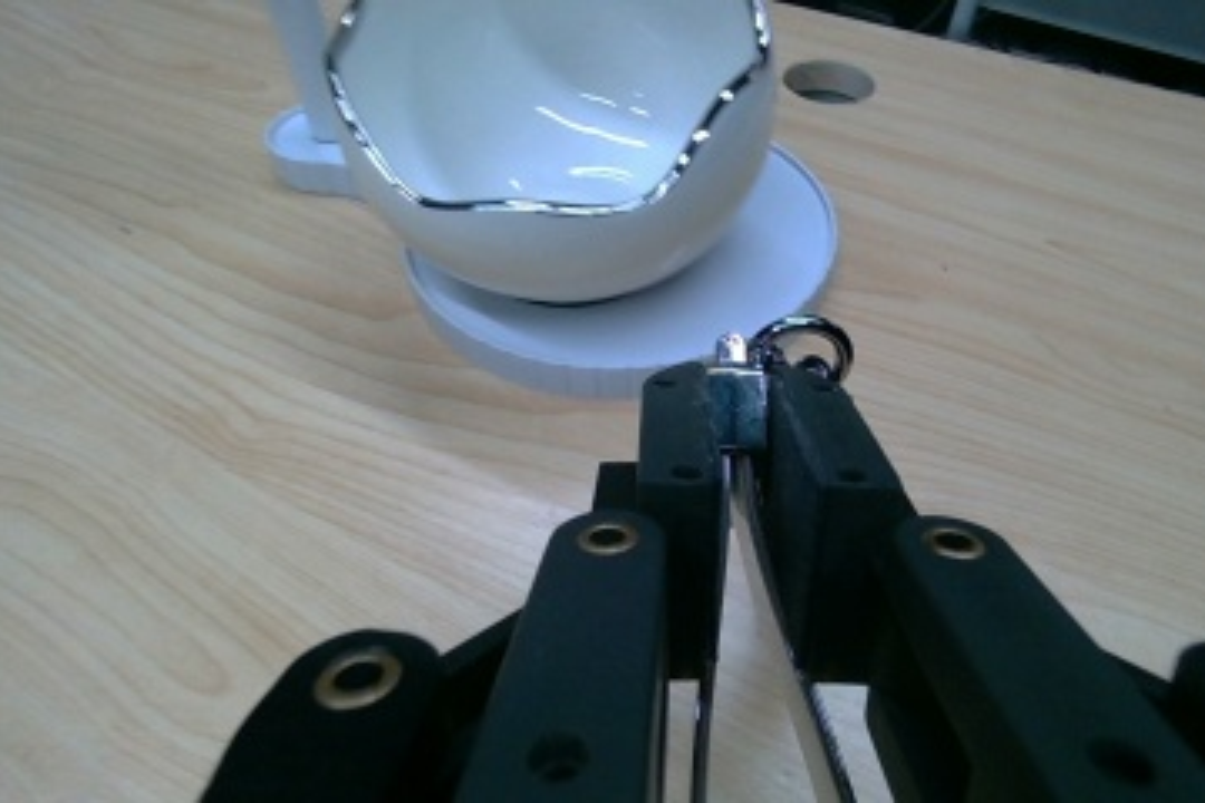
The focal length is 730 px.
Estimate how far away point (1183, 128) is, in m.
0.368
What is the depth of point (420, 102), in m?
0.260
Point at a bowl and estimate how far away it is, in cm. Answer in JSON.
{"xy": [557, 125], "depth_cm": 27.3}
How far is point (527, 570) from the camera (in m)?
0.203
